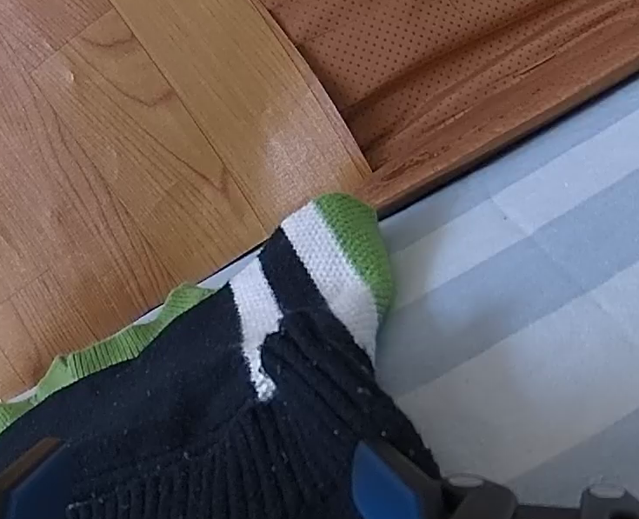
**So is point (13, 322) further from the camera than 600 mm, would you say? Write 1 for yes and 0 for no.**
0

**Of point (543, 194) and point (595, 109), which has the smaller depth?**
point (543, 194)

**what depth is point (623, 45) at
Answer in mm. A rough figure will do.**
372 mm

